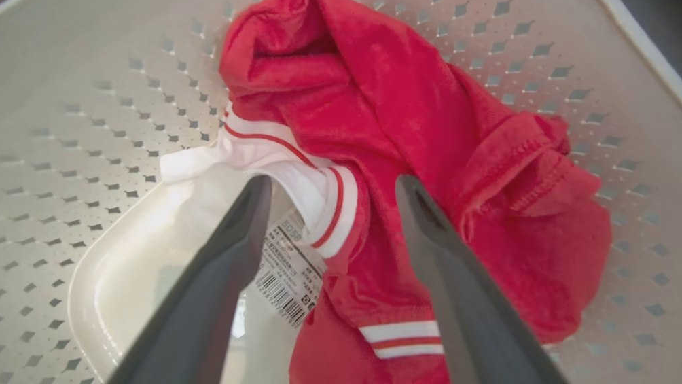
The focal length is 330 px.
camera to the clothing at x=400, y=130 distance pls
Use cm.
Estimated at 15.8 cm.
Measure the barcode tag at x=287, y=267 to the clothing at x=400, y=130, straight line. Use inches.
About 4.4 in.
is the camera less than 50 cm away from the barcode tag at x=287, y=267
yep
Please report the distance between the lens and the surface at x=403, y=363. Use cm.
The camera is 15.0 cm from the surface at x=403, y=363.
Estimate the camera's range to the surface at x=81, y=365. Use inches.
About 7.0 in from the camera.
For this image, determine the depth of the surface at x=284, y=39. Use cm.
Looks like 14.9 cm.
